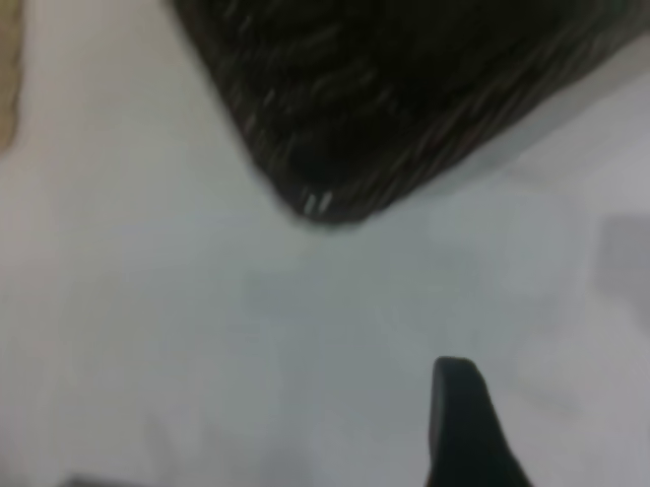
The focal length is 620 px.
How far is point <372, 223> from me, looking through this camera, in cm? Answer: Around 33.9 centimetres
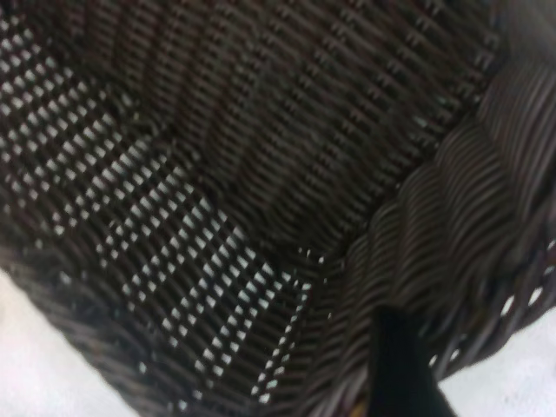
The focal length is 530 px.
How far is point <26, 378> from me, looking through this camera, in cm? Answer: Around 44.8 centimetres
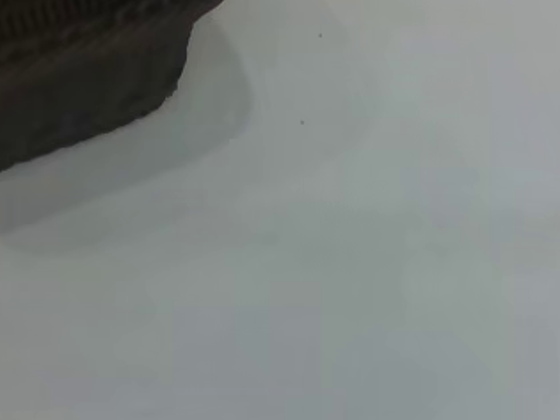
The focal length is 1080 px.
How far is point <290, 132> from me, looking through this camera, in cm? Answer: Around 53.9 centimetres
